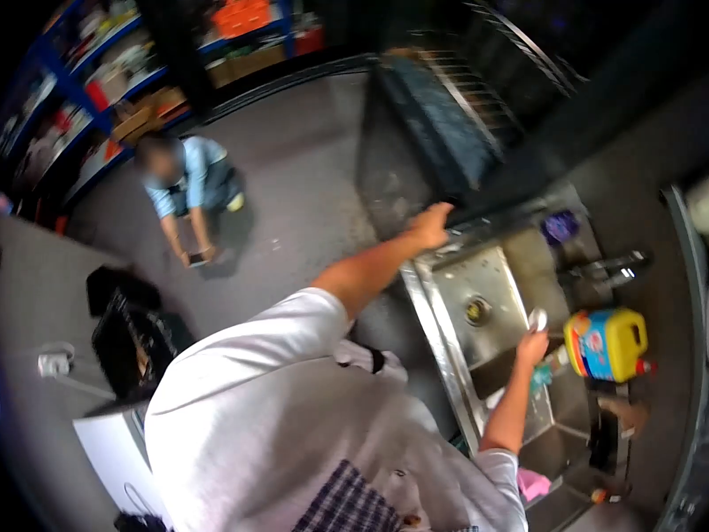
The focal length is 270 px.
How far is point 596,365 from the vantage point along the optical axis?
1.642 feet

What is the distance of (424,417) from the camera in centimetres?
43.4

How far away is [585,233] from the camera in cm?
58.8

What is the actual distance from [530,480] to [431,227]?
3.019 ft

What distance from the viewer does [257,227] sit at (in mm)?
1390

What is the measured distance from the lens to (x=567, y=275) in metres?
0.67

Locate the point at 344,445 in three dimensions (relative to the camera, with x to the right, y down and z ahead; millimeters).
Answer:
(-12, 149, 192)

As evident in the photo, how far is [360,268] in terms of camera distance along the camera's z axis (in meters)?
0.38

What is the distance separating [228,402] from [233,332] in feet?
0.26

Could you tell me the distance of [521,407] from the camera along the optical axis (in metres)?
0.41

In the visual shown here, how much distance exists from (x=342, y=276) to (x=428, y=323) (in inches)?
14.41

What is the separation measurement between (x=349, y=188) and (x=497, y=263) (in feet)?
3.28

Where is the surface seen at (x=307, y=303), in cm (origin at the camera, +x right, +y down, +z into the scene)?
(-5.1, 4.0, 29.4)

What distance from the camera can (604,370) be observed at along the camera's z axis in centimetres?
47.0

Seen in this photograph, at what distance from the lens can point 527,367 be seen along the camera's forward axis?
0.47m

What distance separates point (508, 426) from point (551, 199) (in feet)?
2.17

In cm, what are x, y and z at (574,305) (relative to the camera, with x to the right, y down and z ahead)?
(69.6, 12.7, 65.6)

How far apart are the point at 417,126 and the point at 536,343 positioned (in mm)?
596
